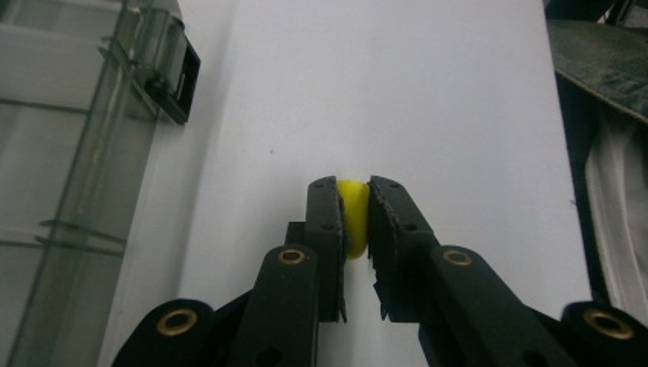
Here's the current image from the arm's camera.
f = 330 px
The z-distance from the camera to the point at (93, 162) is 8 centimeters.
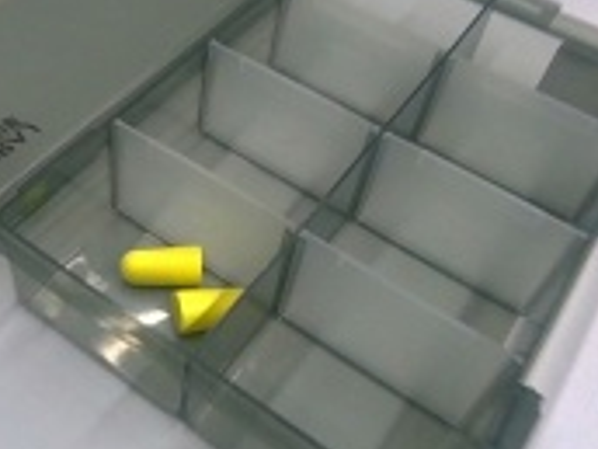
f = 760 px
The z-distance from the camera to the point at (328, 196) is 22 centimeters.
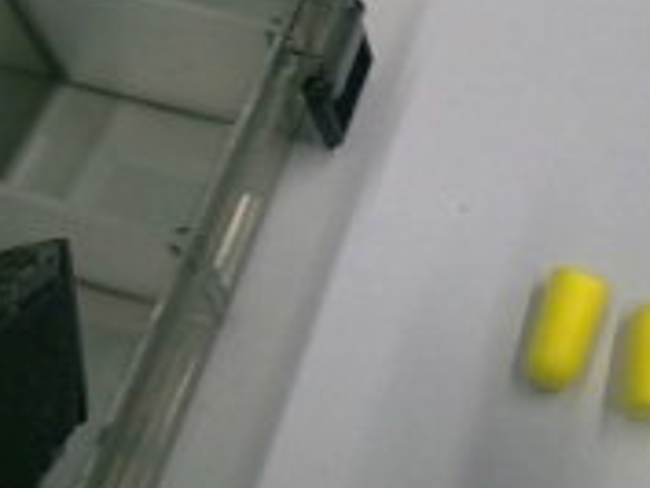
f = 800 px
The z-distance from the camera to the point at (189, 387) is 17 centimeters.
